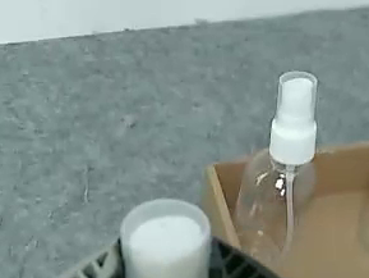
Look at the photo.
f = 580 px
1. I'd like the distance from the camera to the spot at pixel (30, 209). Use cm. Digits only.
35.7
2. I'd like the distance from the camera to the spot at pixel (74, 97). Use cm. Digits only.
42.0
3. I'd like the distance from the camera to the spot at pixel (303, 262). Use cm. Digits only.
34.2
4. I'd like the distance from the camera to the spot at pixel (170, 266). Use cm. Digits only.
12.0
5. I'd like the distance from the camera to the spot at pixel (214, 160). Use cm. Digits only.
39.2
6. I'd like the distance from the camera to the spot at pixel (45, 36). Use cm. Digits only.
48.7
